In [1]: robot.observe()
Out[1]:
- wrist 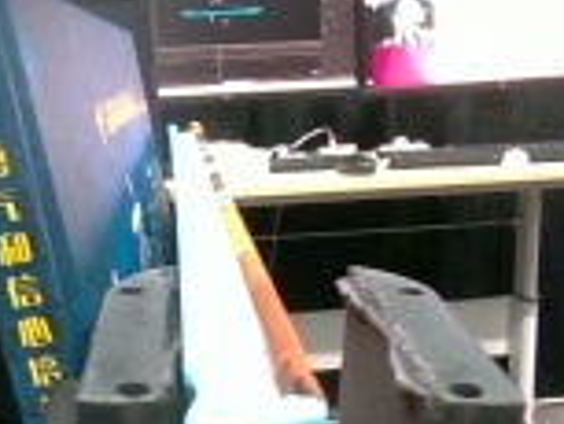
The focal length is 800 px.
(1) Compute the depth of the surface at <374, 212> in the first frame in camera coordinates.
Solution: 1.97 m
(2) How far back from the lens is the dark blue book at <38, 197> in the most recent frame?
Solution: 0.08 m
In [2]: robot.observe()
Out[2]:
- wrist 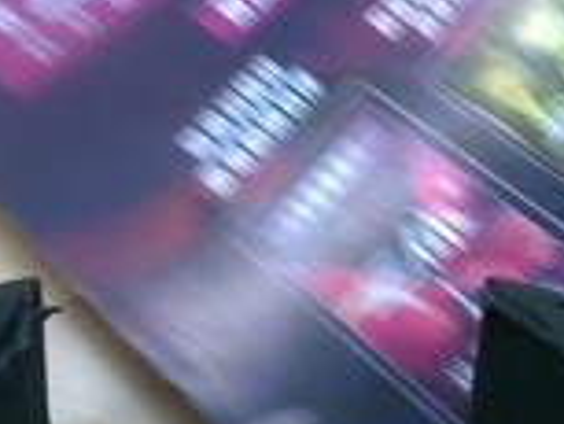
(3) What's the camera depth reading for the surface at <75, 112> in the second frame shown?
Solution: 0.14 m
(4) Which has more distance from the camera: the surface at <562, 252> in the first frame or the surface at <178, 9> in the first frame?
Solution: The surface at <562, 252> in the first frame
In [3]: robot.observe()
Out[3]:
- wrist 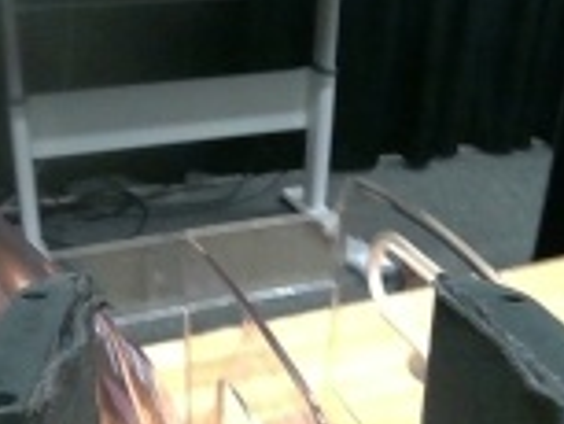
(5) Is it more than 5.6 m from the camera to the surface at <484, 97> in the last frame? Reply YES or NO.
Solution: NO
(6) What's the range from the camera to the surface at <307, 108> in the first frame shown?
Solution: 1.97 m
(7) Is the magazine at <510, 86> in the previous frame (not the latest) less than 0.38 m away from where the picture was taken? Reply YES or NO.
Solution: YES
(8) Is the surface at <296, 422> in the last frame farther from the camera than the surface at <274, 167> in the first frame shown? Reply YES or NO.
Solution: NO
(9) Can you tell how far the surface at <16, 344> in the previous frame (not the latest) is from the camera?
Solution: 0.08 m
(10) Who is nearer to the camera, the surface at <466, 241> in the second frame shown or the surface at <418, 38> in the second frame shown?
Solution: The surface at <466, 241> in the second frame shown
